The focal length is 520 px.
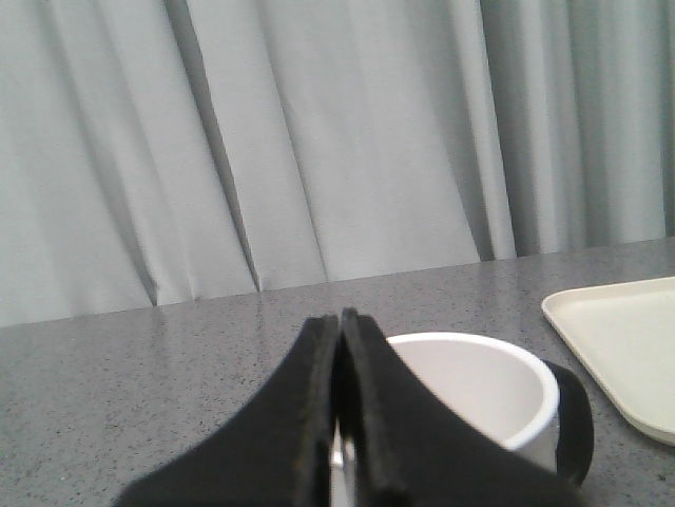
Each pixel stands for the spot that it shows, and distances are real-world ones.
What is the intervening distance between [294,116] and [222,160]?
0.345ft

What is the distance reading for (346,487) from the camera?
106mm

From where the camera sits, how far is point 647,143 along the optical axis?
599 millimetres

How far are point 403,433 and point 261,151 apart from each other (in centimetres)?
56.8

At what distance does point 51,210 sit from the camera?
0.666 m

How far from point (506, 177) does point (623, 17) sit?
212 millimetres

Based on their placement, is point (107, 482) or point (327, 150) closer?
point (107, 482)

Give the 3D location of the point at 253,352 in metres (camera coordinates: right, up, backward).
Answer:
(-0.078, -0.112, -0.477)

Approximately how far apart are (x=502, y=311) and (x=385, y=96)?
0.929ft

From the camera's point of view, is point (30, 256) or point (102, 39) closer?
point (102, 39)

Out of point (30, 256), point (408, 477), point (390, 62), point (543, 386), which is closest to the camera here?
point (408, 477)

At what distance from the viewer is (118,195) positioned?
2.197ft

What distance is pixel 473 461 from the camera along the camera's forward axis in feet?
0.205

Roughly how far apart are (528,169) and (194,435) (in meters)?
0.485

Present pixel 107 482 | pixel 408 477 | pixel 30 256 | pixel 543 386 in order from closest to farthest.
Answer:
pixel 408 477 < pixel 543 386 < pixel 107 482 < pixel 30 256

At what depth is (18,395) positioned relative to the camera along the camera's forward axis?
0.468m

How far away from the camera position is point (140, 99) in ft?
2.019

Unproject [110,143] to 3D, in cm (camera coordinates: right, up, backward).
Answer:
(-28.4, 10.8, -64.8)

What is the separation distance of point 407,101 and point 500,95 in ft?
0.393

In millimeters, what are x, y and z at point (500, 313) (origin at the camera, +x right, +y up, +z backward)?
(147, -75, -471)

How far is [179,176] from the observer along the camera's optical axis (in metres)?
0.634

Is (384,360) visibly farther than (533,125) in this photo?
No

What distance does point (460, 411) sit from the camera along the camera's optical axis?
232 millimetres
